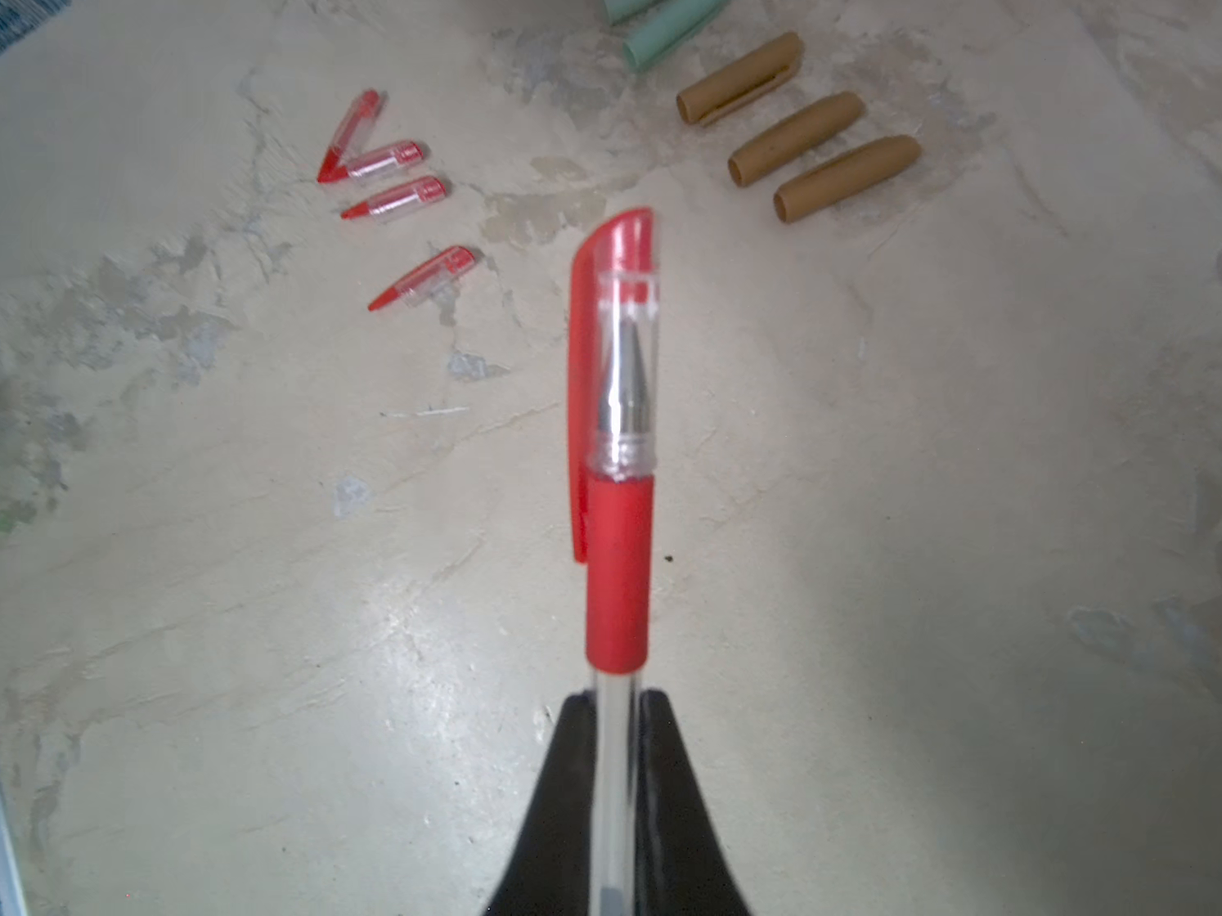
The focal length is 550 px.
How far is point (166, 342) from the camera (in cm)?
26.9
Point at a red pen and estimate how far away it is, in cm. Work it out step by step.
Position in the image: (451, 263)
Endpoints: (385, 306), (469, 249)
Size in the image = √((469 - 385)² + (306 - 249)²) = 102 px
Real size ≈ 4.7 cm
Distance = focal length · real size / size in the image = 550 · 4.7 / 102 = 25.3 cm
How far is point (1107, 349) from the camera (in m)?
0.20
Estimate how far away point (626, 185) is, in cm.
25.0
